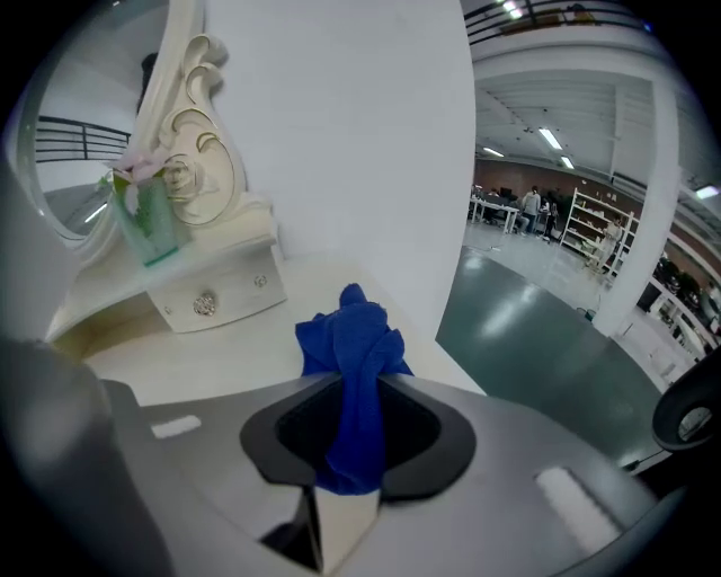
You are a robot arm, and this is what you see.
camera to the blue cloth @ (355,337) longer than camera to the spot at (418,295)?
No.

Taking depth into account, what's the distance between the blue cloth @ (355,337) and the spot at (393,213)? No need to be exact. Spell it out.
Thirty-one centimetres.

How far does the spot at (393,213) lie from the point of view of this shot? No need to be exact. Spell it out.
Thirty-four centimetres.

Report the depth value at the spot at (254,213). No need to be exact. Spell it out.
Twenty-two centimetres.

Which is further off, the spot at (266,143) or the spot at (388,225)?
The spot at (388,225).

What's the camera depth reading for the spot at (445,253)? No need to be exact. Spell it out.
Fifty centimetres.

